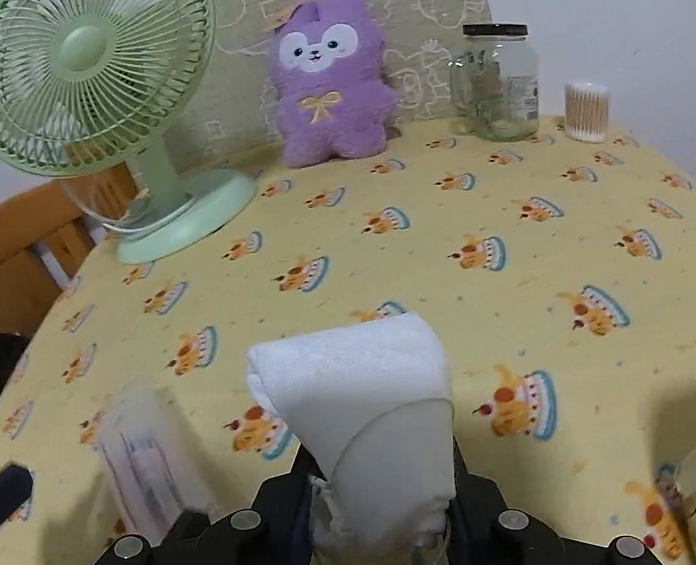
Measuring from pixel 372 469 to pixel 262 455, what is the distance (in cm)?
10.0

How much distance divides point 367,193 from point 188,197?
19.9 centimetres

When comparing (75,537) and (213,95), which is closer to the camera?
(75,537)

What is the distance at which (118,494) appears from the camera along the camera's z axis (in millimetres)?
148

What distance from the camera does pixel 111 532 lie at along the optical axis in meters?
0.137

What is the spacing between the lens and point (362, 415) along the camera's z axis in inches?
3.41

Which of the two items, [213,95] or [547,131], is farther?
[213,95]

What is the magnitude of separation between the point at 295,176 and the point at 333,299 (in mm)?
233

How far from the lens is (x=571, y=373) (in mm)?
156

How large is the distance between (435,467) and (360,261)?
19.2 cm

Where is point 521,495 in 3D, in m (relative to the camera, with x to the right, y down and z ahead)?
(0.064, 0.077, 0.119)

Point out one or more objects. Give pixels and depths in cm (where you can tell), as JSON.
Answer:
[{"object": "yellow tablecloth", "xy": [507, 218], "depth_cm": 26.9}, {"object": "purple plush toy", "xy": [327, 84], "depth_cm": 38.7}, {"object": "folded white cloth", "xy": [362, 396], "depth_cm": 9.1}, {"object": "glass jar", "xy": [499, 84]}, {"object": "green fan", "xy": [96, 84], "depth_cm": 22.2}]

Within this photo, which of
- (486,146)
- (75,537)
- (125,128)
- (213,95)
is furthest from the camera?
(213,95)

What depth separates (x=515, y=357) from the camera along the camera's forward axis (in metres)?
0.171

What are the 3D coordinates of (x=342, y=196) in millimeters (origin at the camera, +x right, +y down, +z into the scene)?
(-6, -78, 350)

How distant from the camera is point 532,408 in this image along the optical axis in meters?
0.147

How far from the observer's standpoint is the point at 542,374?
0.524 feet

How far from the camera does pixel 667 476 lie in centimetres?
10.3
